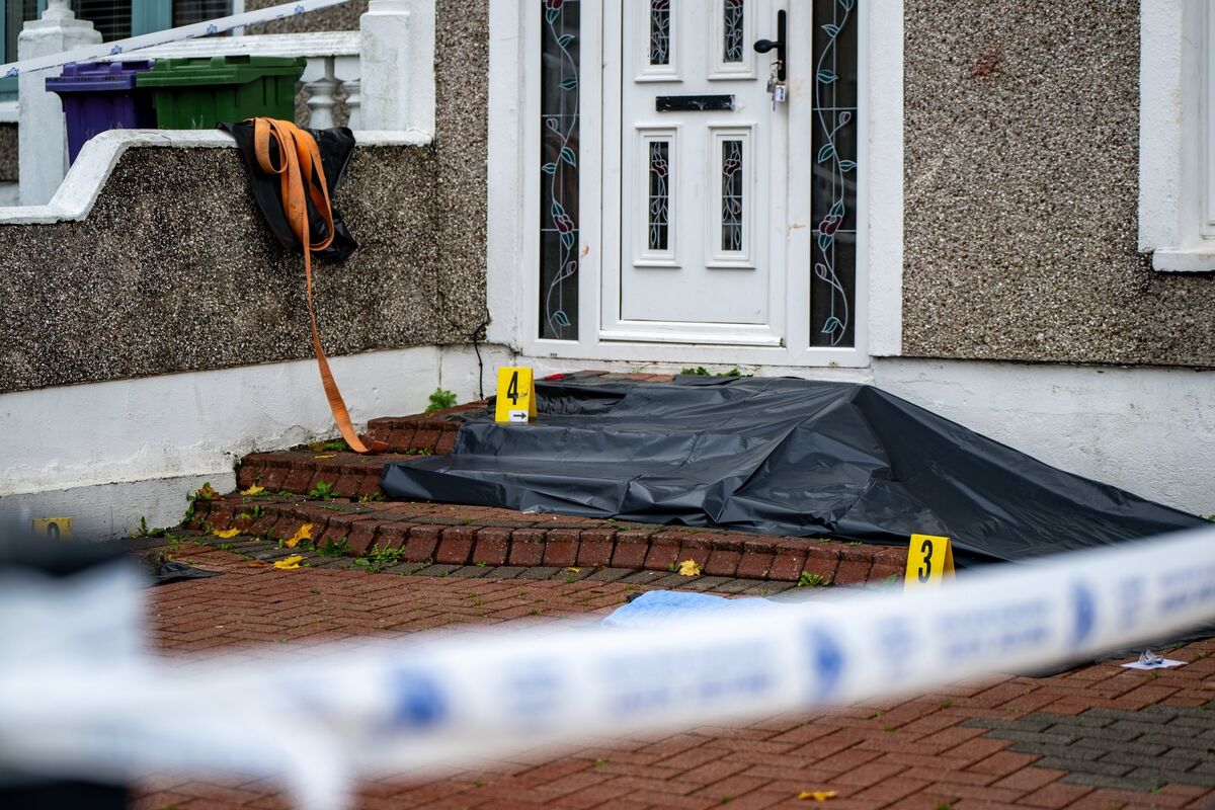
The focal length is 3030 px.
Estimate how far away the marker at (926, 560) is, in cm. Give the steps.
Edge pixels: (928, 535), (928, 584)
True span parallel to the image plane ≈ 13.3 cm
Apparent span = 584 − 535 = 49 px
Distance = focal length × true span / apparent span = 3030 × 13.3 / 49 = 822.4 cm
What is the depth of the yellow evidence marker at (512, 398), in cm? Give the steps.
Edge pixels: (515, 366), (515, 423)
True span parallel to the image plane ≈ 19.6 cm
Apparent span = 423 − 366 = 57 px
Distance = focal length × true span / apparent span = 3030 × 19.6 / 57 = 1041.9 cm
